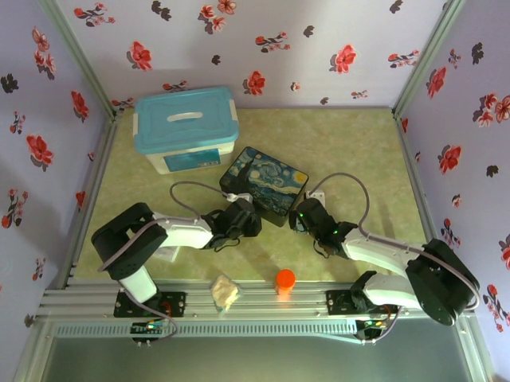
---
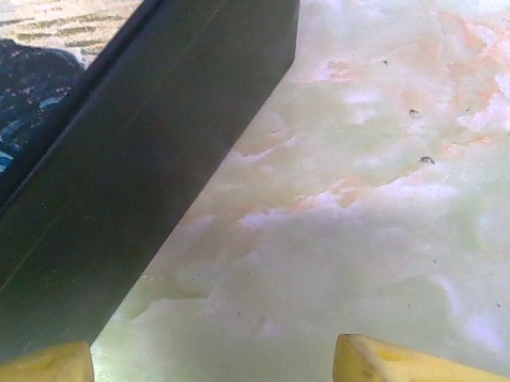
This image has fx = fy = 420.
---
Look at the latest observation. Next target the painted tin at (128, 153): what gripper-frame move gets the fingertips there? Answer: The fingertips will meet the painted tin at (128, 153) after a gripper-frame move of 2.0 cm left, 4.0 cm up and 2.5 cm forward.
